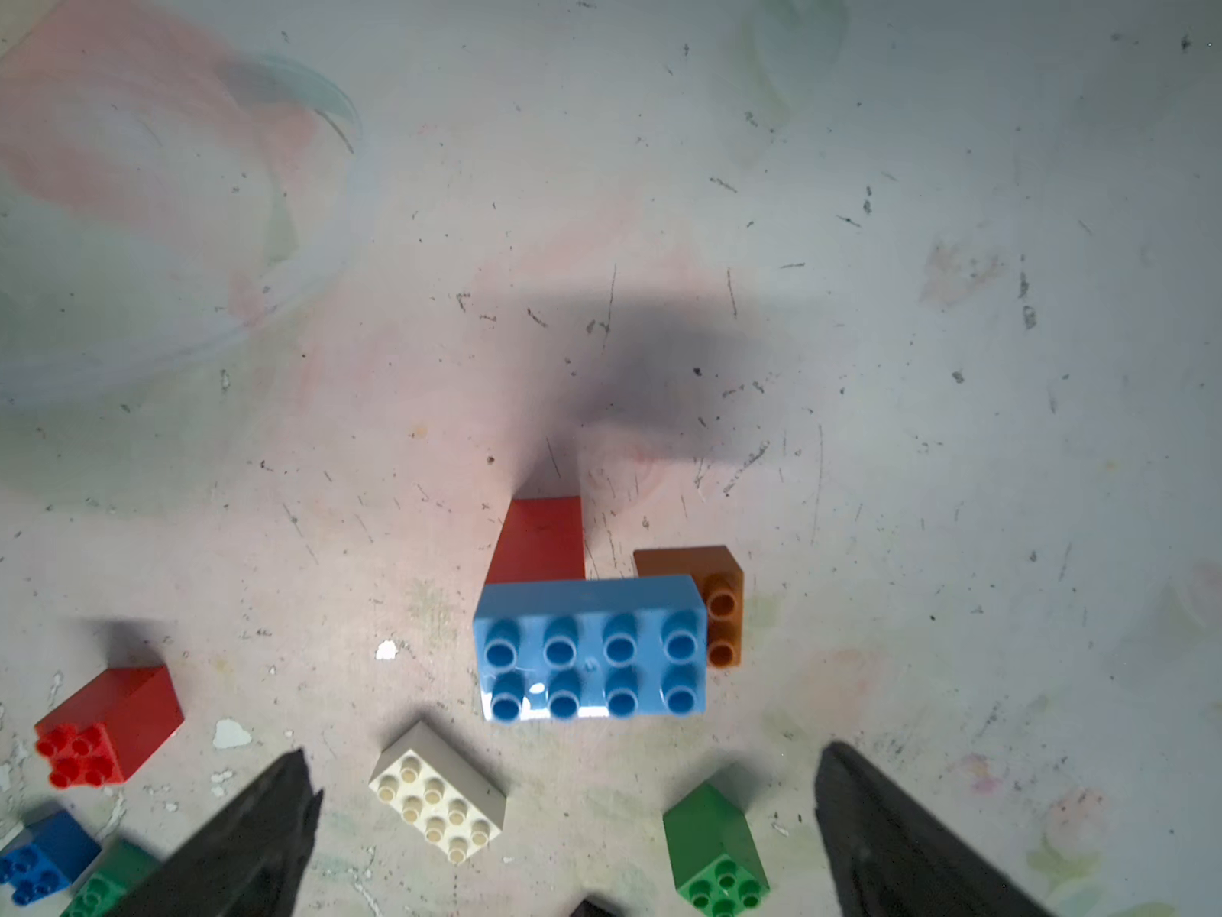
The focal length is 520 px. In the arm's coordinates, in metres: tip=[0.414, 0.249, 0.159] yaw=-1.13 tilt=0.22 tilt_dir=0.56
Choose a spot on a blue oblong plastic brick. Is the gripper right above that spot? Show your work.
Blue oblong plastic brick: at (649, 613)
Spot straight below the gripper: (560, 628)
Gap right in the picture ≈ 0.023 m
Gap up in the picture ≈ 0.005 m
Picture right, in the arm's axes = (cos(yaw), sin(yaw)) = (cos(-1.13), sin(-1.13)) = (0.427, -0.904)
Picture up, in the arm's axes = (-sin(yaw), cos(yaw)) = (0.904, 0.427)
Move = gap right · picture right + gap up · picture up = 0.023 · (0.427, -0.904) + 0.005 · (0.904, 0.427) = (0.014, -0.019) m
Goal = tip + move = (0.414, 0.249) + (0.014, -0.019) = (0.428, 0.230) m
Distance to move = √(0.014² + (-0.019)²) = 0.024 m
Lined up (within 0.02 m)? 0.024 ≥ 0.02, so no
